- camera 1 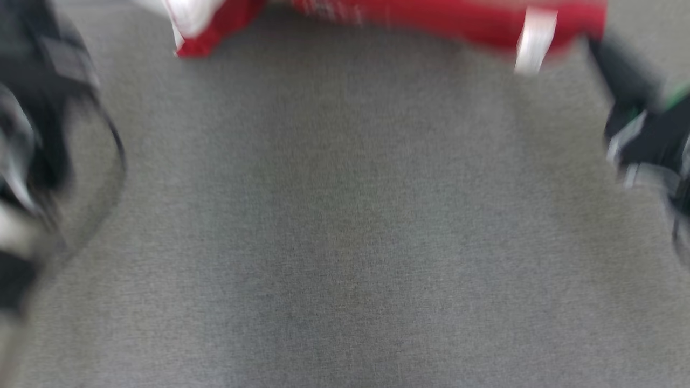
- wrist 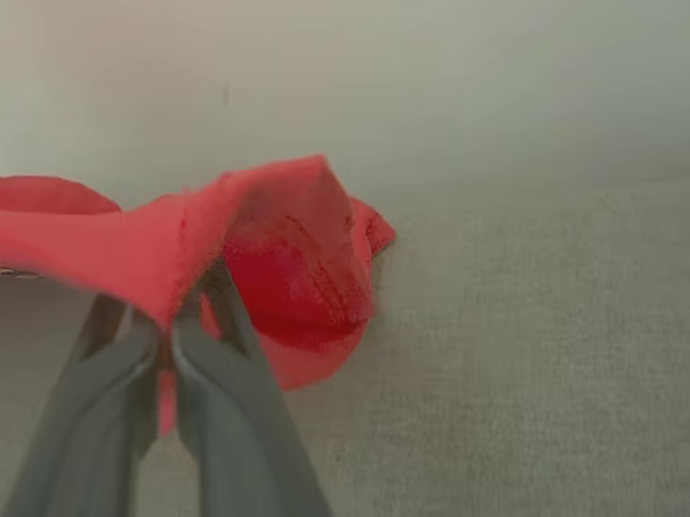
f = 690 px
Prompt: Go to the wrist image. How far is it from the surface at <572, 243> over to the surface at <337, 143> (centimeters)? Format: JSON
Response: {"value_cm": 19}

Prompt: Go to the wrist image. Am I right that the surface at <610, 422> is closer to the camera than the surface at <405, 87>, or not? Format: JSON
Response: {"value": true}

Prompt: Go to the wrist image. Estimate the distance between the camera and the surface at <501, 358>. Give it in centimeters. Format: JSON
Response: {"value_cm": 27}

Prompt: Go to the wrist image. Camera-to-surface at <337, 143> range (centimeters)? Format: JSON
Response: {"value_cm": 46}

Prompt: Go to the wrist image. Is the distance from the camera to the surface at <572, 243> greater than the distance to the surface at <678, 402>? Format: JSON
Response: {"value": true}

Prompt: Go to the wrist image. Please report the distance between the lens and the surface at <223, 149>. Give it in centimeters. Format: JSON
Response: {"value_cm": 48}

